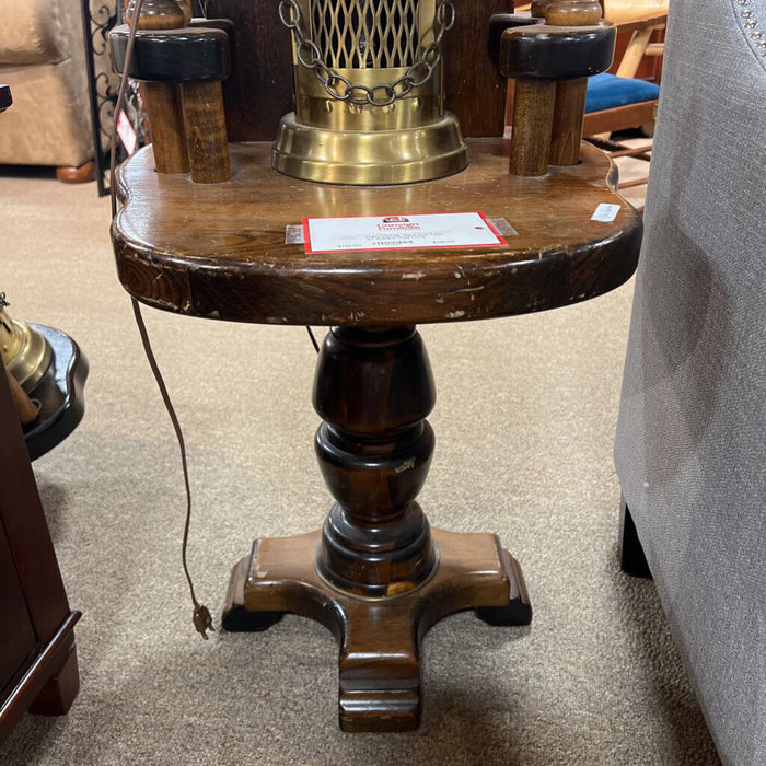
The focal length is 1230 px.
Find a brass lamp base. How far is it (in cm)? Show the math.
Pixel: (370, 153)
Opposite edges: (271, 153), (466, 153)
Span in the image = 466 - 271 = 195 px
Actual span ≈ 17.5 cm
Depth = focal length · actual span / span in the image = 1230 · 17.5 / 195 = 110.4 cm
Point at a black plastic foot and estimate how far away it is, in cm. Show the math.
Pixel: (630, 546)
Opposite edges: (621, 498), (638, 576)
Span in the image = √((638 - 621)² + (576 - 498)²) = 80 px
Actual span ≈ 9.3 cm
Depth = focal length · actual span / span in the image = 1230 · 9.3 / 80 = 143.0 cm
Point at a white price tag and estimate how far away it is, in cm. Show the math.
Pixel: (399, 231)
Opposite edges: (303, 233), (496, 231)
Span in the image = √((496 - 303)² + (233 - 231)²) = 193 px
Actual span ≈ 15.5 cm
Depth = focal length · actual span / span in the image = 1230 · 15.5 / 193 = 98.8 cm
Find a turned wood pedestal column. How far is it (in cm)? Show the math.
Pixel: (374, 536)
Opposite edges: (371, 329), (378, 730)
Span in the image = √((378 - 371)² + (730 - 329)²) = 401 px
Actual span ≈ 41.6 cm
Depth = focal length · actual span / span in the image = 1230 · 41.6 / 401 = 127.6 cm
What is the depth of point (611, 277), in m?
0.98
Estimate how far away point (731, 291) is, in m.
1.03
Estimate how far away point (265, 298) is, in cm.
93.6
